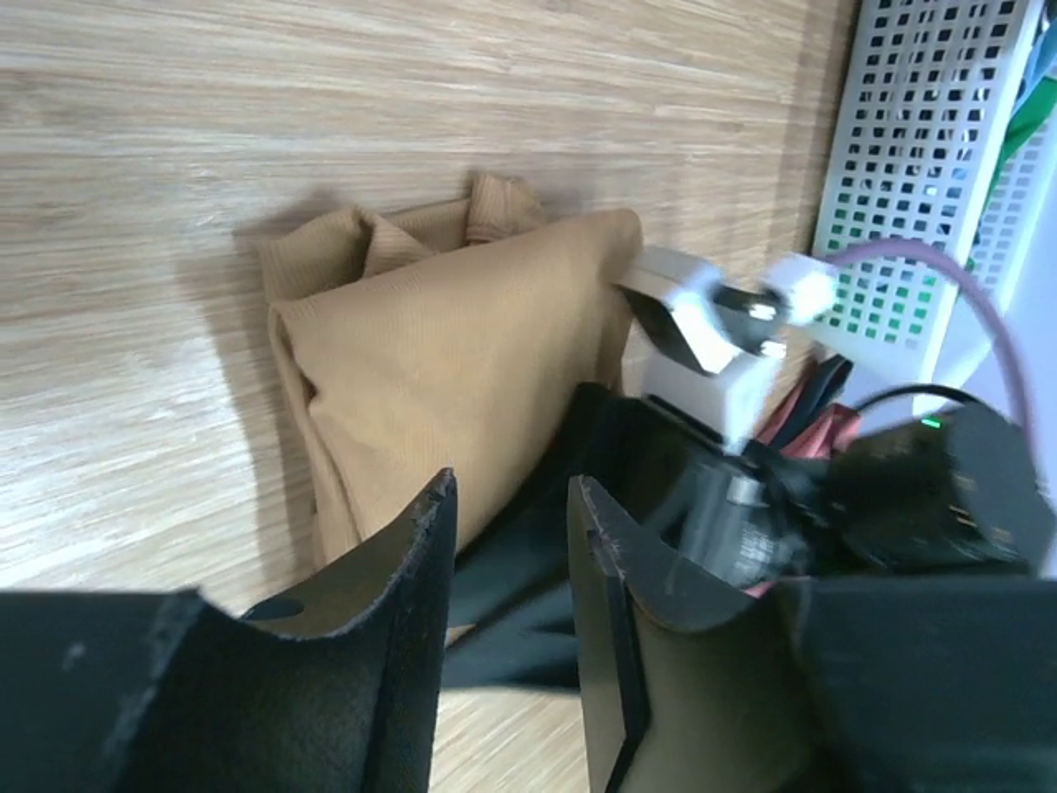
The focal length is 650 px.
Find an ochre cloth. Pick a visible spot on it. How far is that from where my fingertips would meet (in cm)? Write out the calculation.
Where the fingertips would meet: at (515, 479), depth ≈ 14.9 cm
Ochre cloth: at (438, 331), depth ≈ 20.4 cm
Forward = object depth − fingertip depth = 20.4 − 14.9 = 5.5 cm
Right of the fingertips ≈ -2.5 cm
Down from the fingertips ≈ -4.0 cm
Distance = √(forward² + right² + down²) = √(5.5² + (-2.5)² + (-4.0)²) = 7.2 cm
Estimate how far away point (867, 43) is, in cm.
40.2
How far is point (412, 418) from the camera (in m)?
0.21
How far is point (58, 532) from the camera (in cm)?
17.5
